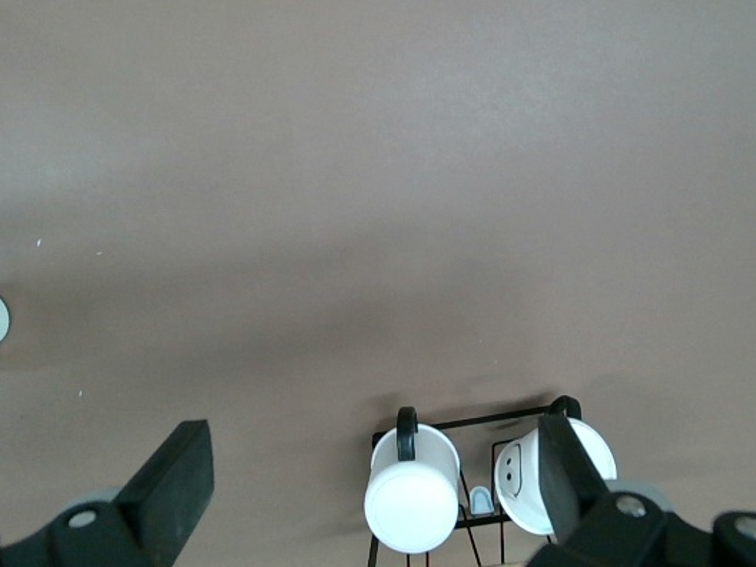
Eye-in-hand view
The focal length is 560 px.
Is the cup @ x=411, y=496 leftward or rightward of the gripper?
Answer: right
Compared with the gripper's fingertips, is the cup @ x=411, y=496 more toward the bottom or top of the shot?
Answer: bottom
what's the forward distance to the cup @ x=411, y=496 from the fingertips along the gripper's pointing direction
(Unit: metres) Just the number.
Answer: 0.313
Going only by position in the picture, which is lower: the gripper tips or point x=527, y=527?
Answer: point x=527, y=527
